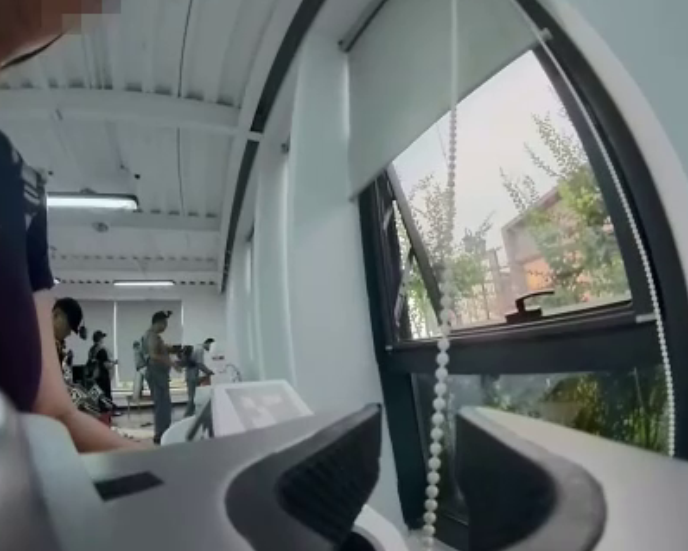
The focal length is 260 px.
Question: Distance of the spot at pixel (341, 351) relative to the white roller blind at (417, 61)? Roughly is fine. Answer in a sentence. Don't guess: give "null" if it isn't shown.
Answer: It's about 891 mm.

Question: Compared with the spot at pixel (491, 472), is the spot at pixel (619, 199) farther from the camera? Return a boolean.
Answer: true

